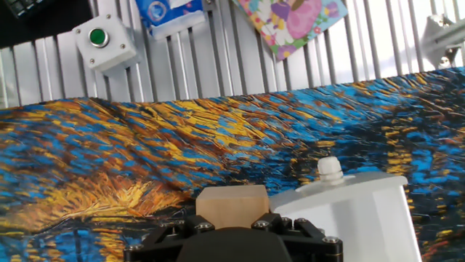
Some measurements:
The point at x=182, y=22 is 2.2 cm above the table.
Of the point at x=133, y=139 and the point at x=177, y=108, the point at x=133, y=139 is higher.
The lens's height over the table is 59.5 cm.
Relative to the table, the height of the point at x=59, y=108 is 1.7 cm.
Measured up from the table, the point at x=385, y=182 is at 19.4 cm.
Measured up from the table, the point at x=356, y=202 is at 11.3 cm.
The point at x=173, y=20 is 3.7 cm above the table.
